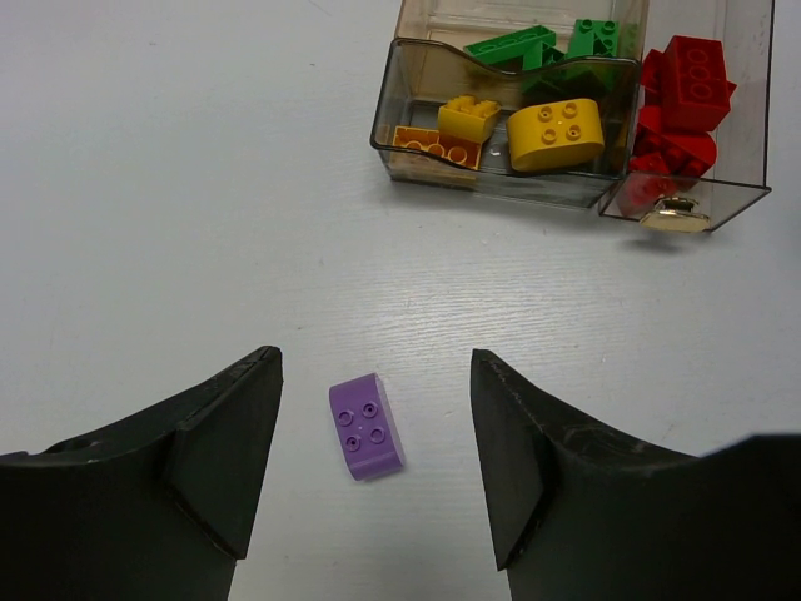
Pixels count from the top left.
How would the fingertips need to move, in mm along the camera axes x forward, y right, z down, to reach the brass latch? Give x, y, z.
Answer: (155, 182, -74)
